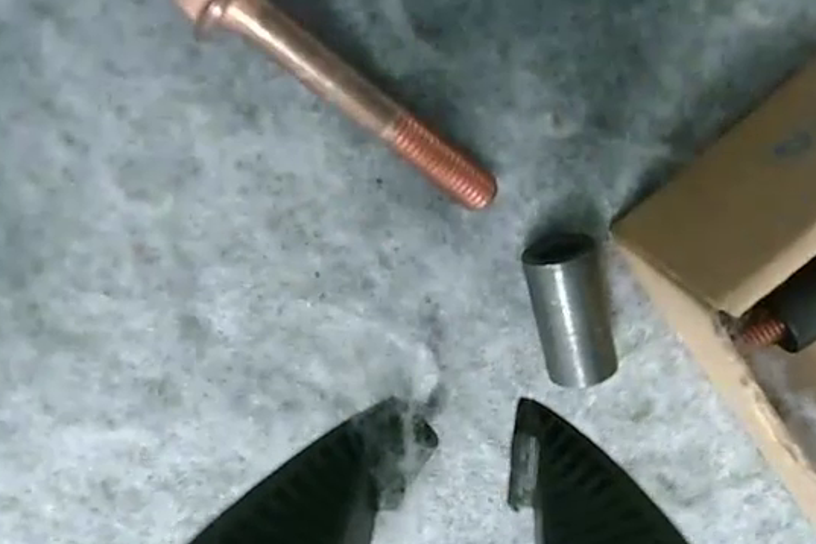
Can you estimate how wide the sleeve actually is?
2 cm.
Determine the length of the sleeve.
4 cm.
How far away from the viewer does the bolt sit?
13 cm.
